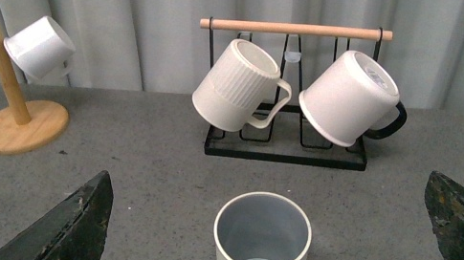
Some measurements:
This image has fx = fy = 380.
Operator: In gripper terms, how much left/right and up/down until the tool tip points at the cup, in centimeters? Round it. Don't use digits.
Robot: Right by three centimetres and down by twenty-seven centimetres.
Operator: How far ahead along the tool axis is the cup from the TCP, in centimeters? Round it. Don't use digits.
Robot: Nineteen centimetres.
